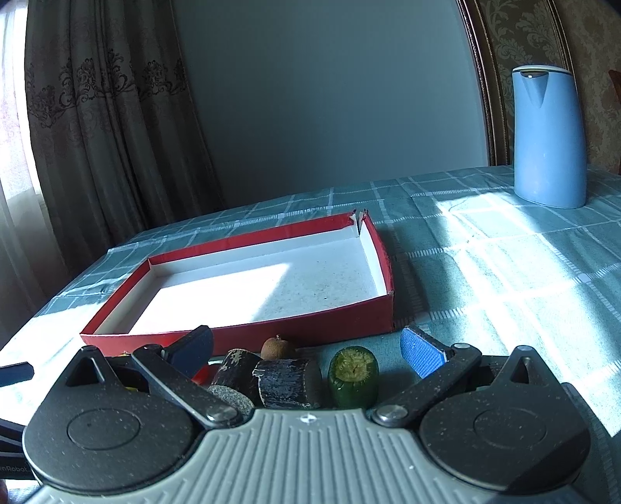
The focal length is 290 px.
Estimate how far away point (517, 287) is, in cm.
20.9
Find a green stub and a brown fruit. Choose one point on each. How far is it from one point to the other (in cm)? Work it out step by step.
Green stub: pixel (353, 374), depth ≈ 15.6 cm
Brown fruit: pixel (278, 348), depth ≈ 19.5 cm
Difference across the image ≈ 4.7 cm
Depth difference = 19.5 - 15.6 = 3.9 cm
Distance = √(difference across the image² + depth difference²) = √(4.7² + 3.9²) = 6.1 cm
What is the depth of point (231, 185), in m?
1.36
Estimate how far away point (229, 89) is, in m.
1.13
